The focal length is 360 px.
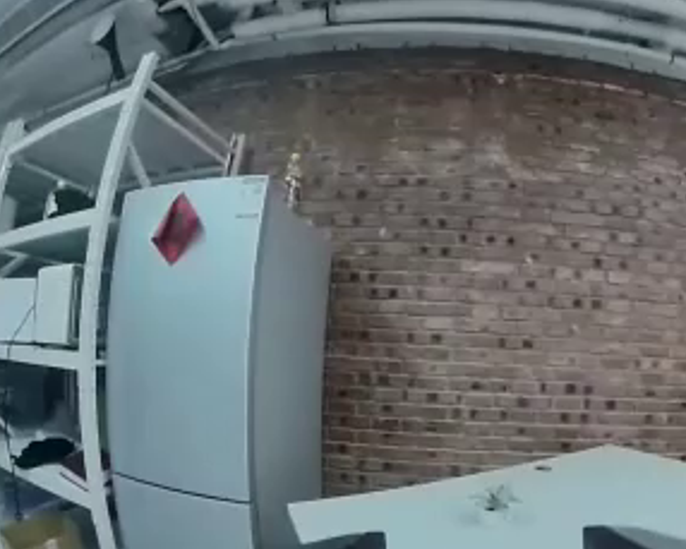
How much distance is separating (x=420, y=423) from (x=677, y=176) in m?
1.524

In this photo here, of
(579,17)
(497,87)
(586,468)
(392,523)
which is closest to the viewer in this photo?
(392,523)

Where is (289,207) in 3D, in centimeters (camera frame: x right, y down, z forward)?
(-15.9, -19.4, 111.3)

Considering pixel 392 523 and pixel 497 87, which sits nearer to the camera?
pixel 392 523

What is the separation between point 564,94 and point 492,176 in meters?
0.535

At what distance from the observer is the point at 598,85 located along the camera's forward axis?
1307 millimetres

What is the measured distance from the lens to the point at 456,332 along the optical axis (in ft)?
4.264

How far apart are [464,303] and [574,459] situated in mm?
701

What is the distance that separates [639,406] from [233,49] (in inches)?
99.41

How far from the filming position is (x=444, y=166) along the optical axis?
1.447 meters

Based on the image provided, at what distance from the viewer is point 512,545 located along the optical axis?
47.1 centimetres

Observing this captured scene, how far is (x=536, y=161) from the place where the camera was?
4.352ft

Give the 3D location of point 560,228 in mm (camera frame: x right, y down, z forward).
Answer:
(816, -209, 1240)

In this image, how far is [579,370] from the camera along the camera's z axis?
1108mm

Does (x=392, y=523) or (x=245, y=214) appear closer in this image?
(x=392, y=523)

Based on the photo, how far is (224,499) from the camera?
861 millimetres

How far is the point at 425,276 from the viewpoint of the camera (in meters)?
1.382

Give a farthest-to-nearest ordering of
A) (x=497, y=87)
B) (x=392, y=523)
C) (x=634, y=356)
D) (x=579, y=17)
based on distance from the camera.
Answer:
(x=497, y=87)
(x=579, y=17)
(x=634, y=356)
(x=392, y=523)

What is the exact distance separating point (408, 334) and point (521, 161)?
84.1cm

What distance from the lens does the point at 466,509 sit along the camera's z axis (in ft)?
2.115

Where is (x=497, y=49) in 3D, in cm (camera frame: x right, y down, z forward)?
(62.7, -108.3, 149.7)

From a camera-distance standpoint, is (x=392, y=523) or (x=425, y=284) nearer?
(x=392, y=523)

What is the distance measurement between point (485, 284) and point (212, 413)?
1006 mm
